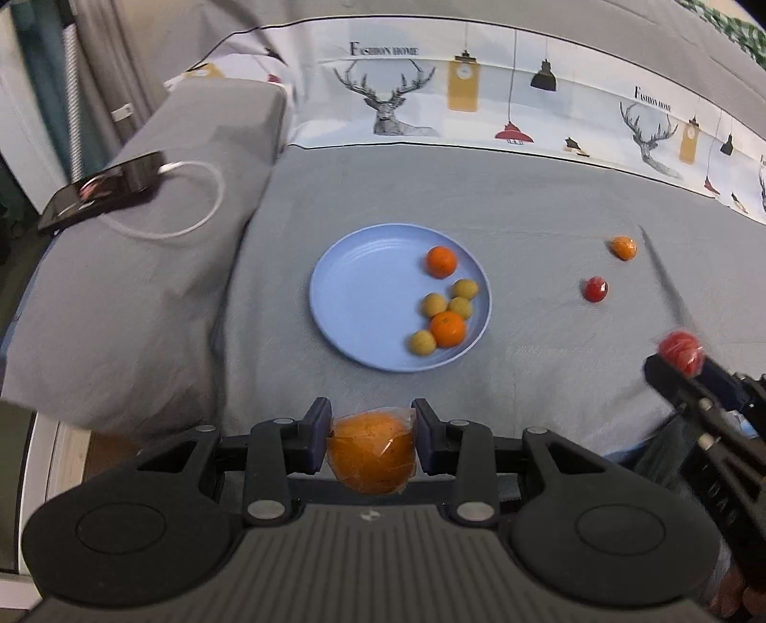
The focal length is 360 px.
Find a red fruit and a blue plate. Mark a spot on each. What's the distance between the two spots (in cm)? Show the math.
Red fruit: at (597, 288), depth ≈ 38.8 cm
Blue plate: at (371, 282), depth ≈ 40.8 cm
Difference across the image ≈ 28.7 cm
Depth difference = 40.8 − 38.8 = 2.0 cm
Straight-line distance = √(difference across the image² + depth difference²) = √(28.7² + 2.0²) = 28.8 cm
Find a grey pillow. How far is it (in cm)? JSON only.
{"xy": [110, 349], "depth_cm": 22.0}
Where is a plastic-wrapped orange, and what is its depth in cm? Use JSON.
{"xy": [371, 448], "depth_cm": 12.4}
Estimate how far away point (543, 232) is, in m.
0.465
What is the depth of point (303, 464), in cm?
9.5
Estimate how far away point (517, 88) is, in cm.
55.8
